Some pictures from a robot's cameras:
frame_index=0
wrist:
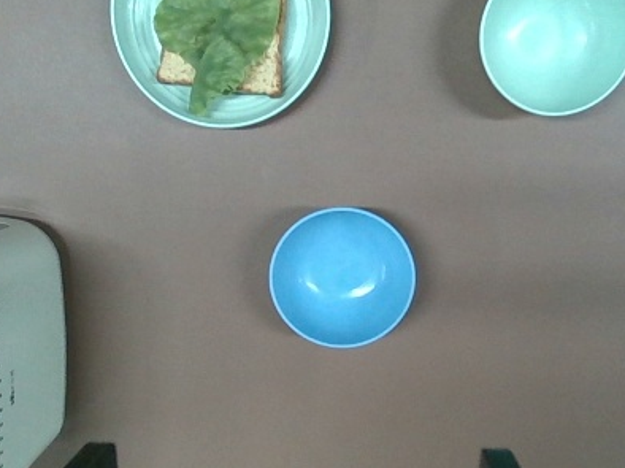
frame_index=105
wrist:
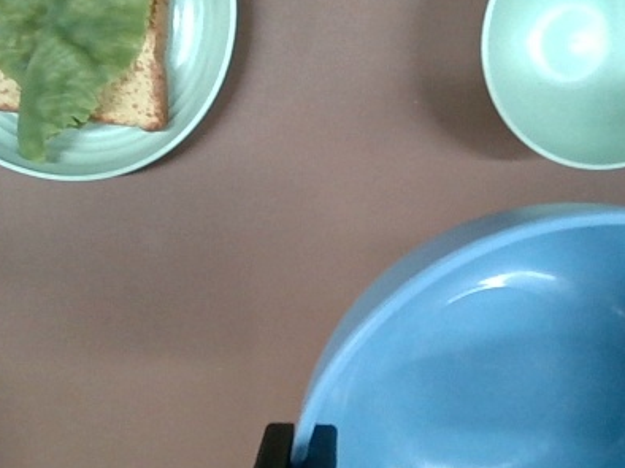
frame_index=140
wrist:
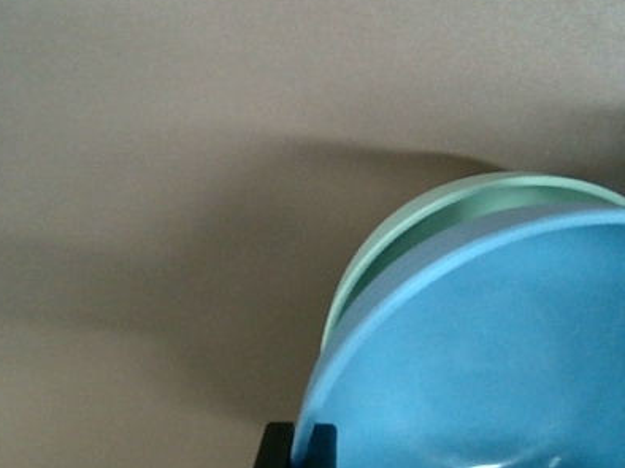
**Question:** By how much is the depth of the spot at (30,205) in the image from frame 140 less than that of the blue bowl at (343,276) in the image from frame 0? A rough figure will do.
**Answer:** 37 centimetres

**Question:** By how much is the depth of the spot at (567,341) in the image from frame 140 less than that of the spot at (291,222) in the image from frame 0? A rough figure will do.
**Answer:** 43 centimetres

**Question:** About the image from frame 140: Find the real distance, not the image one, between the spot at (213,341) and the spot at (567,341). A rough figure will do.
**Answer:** 14 centimetres

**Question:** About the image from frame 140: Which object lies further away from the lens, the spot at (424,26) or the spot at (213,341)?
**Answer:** The spot at (213,341)

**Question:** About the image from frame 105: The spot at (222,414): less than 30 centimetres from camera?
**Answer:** Nope

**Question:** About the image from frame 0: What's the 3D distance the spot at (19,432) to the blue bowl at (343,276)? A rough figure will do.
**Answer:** 33 centimetres

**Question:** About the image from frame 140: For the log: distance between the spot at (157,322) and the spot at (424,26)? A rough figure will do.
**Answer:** 16 centimetres

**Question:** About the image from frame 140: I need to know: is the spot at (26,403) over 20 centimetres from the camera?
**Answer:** Yep

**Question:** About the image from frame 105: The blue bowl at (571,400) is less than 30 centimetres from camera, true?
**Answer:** Yep

